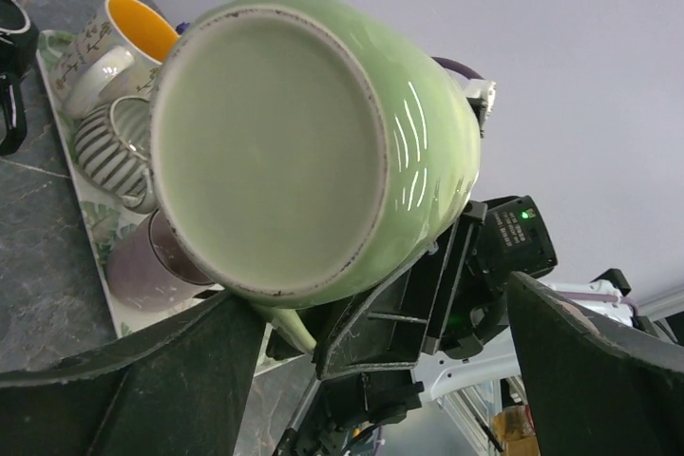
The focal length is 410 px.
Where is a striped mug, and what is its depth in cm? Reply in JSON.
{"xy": [111, 138], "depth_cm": 39.0}
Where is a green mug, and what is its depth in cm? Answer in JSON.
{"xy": [315, 127], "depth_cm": 9.7}
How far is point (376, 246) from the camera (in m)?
0.10
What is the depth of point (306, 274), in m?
0.10
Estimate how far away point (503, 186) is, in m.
0.72
